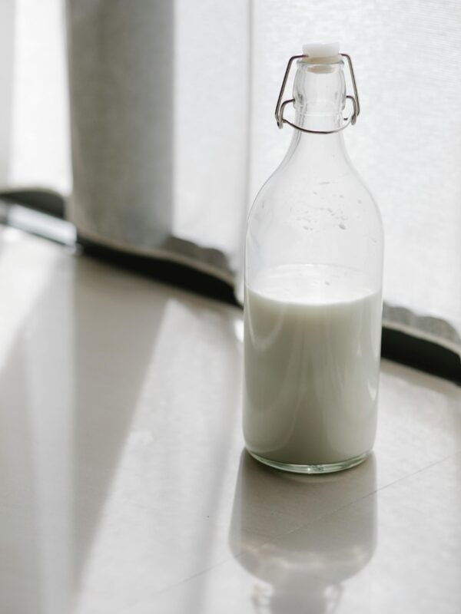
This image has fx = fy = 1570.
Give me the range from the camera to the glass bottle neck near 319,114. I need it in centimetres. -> Roughly 107.4 centimetres.
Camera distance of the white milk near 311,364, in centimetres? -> Somewhere near 109.5 centimetres.
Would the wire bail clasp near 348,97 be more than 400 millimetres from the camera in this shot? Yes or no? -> yes
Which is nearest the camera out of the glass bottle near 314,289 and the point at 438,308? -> The glass bottle near 314,289 is in front.
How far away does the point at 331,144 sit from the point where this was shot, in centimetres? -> Depth: 108.2 centimetres.
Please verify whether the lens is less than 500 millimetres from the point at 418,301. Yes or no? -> no
